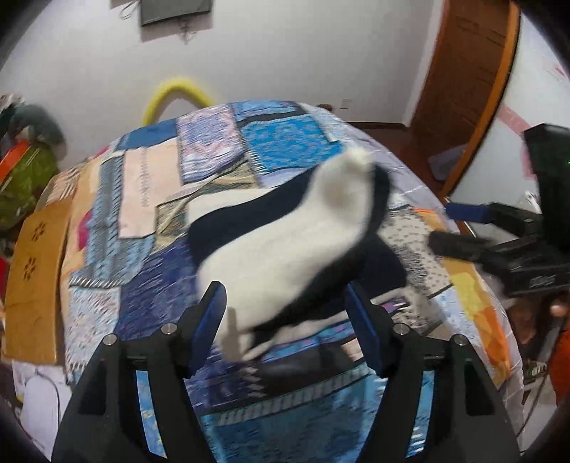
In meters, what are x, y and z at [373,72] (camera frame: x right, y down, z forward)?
(0.737, -1.325, 1.379)

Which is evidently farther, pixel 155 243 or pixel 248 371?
pixel 155 243

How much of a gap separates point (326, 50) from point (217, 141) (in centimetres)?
128.5

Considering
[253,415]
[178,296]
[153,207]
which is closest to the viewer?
[253,415]

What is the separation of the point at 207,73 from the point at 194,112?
0.753 m

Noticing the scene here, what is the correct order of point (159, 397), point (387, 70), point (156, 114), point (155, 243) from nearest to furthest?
1. point (159, 397)
2. point (155, 243)
3. point (156, 114)
4. point (387, 70)

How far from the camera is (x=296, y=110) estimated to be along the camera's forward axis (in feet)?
1.997

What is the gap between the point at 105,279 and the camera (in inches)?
11.24

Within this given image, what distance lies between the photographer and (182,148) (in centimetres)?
50.6

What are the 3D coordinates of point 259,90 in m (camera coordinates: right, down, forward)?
(-0.177, -0.932, 1.248)

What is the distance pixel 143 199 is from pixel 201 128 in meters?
0.255

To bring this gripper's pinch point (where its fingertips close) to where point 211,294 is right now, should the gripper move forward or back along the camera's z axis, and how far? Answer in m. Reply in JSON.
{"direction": "back", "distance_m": 0.032}

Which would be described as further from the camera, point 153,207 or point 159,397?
point 153,207

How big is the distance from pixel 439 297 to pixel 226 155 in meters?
0.568

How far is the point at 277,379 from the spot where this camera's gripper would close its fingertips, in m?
0.121

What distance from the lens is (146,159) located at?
473mm

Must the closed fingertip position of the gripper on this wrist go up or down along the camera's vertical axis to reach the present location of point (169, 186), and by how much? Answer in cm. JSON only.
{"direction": "up", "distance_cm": 13.7}

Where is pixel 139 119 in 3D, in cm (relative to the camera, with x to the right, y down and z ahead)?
(-92.8, -70.1, 102.0)

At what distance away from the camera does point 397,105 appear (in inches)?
68.73

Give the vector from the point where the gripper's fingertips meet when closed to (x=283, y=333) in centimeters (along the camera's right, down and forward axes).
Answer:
(-0.3, 7.0, 7.4)

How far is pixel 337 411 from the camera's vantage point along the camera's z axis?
14.0cm

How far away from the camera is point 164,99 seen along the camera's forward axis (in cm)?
100.5

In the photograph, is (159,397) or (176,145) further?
(176,145)

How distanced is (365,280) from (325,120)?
1.941 ft

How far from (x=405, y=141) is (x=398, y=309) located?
2111 millimetres

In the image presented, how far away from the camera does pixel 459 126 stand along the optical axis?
1.303m

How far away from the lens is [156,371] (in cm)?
4.9
